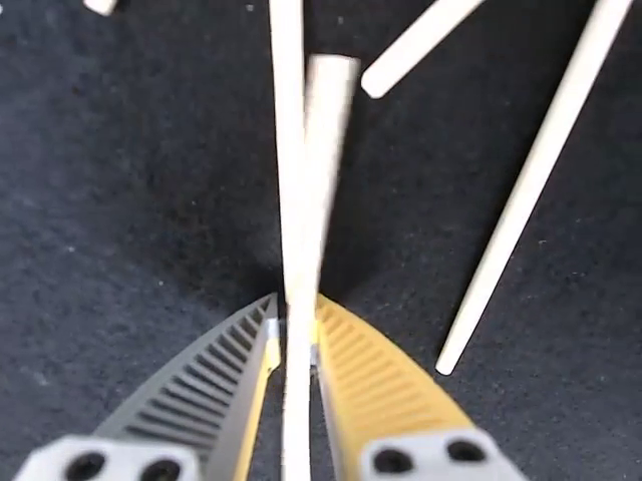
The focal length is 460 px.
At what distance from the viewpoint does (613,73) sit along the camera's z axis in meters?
0.101

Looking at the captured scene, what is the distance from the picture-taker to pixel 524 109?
0.108 m

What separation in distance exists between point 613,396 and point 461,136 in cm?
11.9

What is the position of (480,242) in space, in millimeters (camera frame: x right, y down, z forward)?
(47, 2, 126)

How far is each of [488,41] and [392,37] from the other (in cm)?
2.1

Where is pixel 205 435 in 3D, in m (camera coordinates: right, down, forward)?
(-0.018, 0.035, 0.081)

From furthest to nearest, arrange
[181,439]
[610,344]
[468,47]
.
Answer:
[610,344], [468,47], [181,439]

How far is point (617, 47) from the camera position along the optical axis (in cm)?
9.9

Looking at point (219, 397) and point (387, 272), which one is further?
point (387, 272)

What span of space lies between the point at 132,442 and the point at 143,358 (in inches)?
2.53

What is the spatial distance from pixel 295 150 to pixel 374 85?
0.076 ft

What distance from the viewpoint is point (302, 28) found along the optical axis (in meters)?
0.096

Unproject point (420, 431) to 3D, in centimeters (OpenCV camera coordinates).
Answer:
(2.0, 3.5, 8.1)

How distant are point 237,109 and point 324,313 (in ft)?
0.180

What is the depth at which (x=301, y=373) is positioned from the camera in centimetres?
13.1

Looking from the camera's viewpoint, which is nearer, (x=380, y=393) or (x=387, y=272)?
(x=380, y=393)

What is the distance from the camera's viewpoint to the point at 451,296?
135mm

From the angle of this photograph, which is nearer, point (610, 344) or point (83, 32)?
point (83, 32)

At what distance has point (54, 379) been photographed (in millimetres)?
139

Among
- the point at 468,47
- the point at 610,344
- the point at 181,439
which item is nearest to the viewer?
the point at 181,439

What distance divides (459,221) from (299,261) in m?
0.044

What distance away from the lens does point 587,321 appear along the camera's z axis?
5.53 inches

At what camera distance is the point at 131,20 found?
0.307 ft
